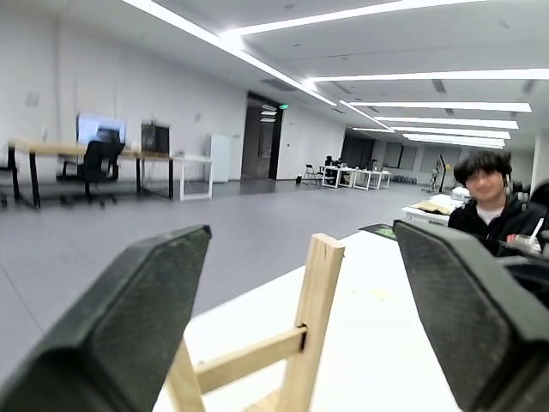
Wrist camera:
<question>How far away from the viewer does the surface at (177, 313) sit, in cm?</question>
<answer>About 7.4 centimetres.</answer>
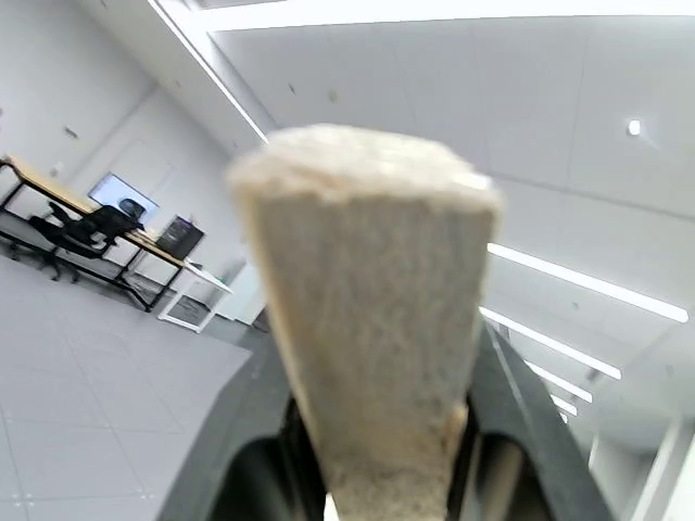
<question>How far away from the viewer does the surface at (346, 461) sit, in cm?</question>
<answer>About 6.2 centimetres.</answer>
